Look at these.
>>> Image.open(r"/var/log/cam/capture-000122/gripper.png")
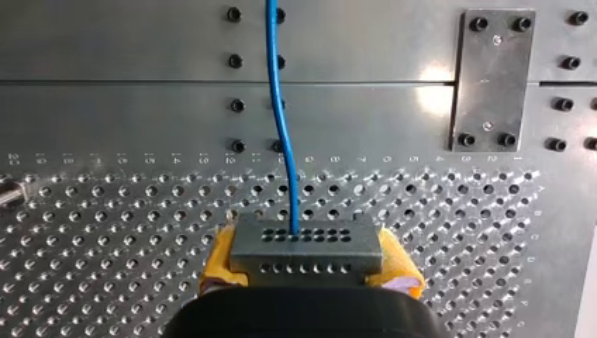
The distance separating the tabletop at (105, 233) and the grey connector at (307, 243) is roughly 26.6 cm.
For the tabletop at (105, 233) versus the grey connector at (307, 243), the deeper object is the tabletop.
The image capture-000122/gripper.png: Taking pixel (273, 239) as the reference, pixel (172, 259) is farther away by 22.1 cm.
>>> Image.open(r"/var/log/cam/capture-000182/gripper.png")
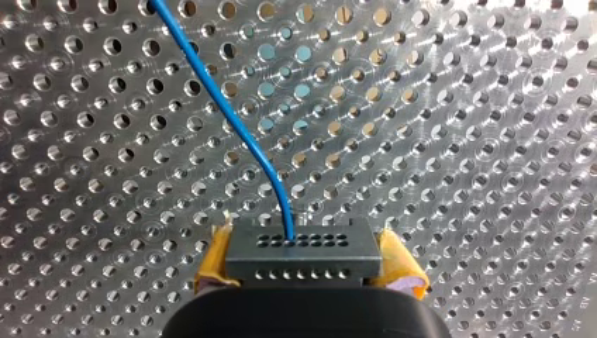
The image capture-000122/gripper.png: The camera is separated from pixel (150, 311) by 35.1 cm.
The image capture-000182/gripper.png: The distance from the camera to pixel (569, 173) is 25.9 cm.
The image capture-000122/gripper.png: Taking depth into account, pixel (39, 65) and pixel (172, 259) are 17.0 cm apart.
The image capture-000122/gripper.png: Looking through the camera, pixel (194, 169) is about 32.2 cm away.
